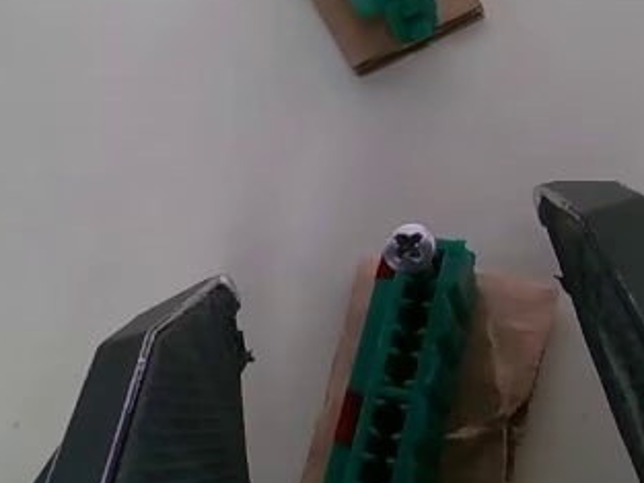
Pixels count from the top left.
What is the distance between the camera and the green terminal block located at column 389, row 418 in inches? Answer in JSON.
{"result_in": 3.9}
How far back from the lens is the surface at column 472, row 264 in inches? Answer in JSON.
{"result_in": 4.3}
Give me the depth of the surface at column 338, row 296. Report lengths in inches. Answer in JSON.
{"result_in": 4.6}
Identify the one closer to the camera: the surface at column 435, row 50 or the surface at column 311, row 360. Answer in JSON.
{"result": "surface at column 311, row 360"}
Along the viewing direction, how far away is the surface at column 517, row 292 in inches? Answer in JSON.
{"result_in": 4.2}
does the surface at column 463, row 257 sit further than 2 inches away from the lens
Answer in JSON.
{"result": true}
What's the range from the camera to the surface at column 507, row 311 in inches? Answer in JSON.
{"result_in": 4.2}
